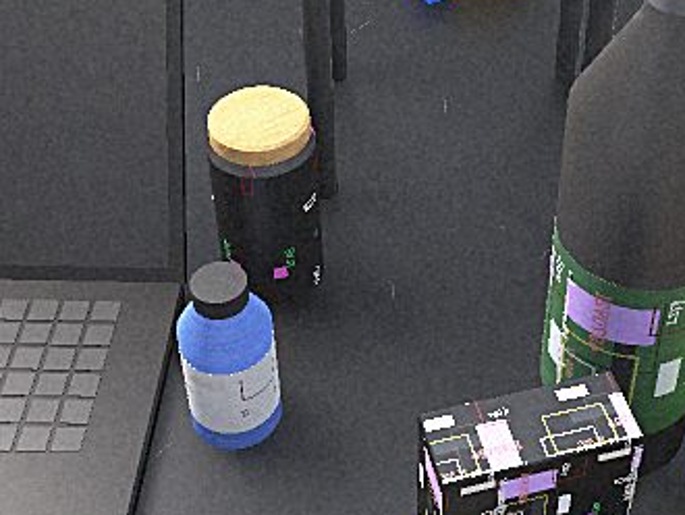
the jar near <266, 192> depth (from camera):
29 inches
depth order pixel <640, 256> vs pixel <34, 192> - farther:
pixel <34, 192>
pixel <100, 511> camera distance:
27 inches
